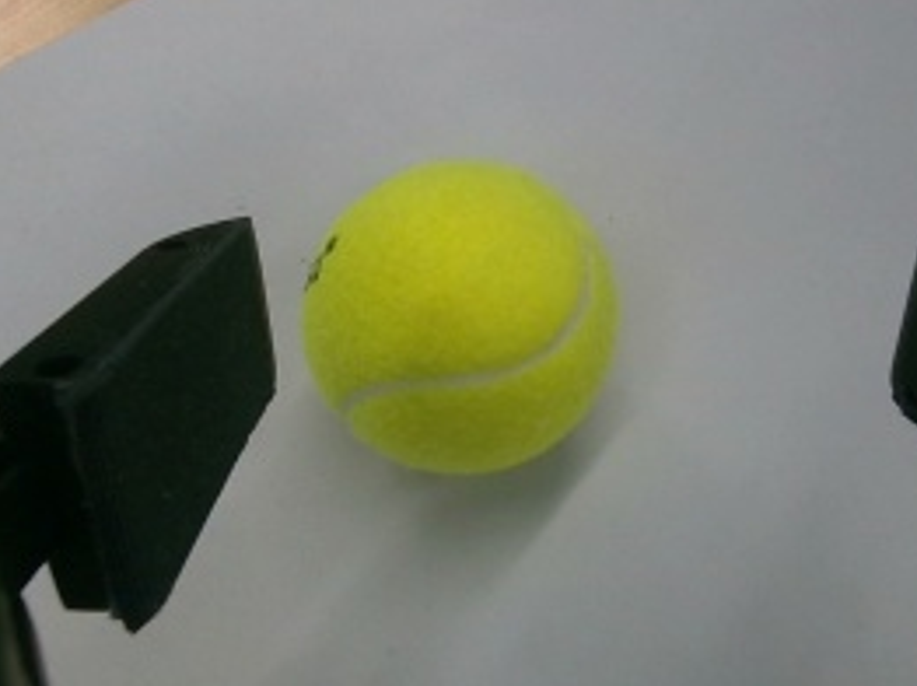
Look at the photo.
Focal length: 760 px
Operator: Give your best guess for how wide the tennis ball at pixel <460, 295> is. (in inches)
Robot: To grasp the tennis ball at pixel <460, 295>, the gripper must open about 2.4 inches.
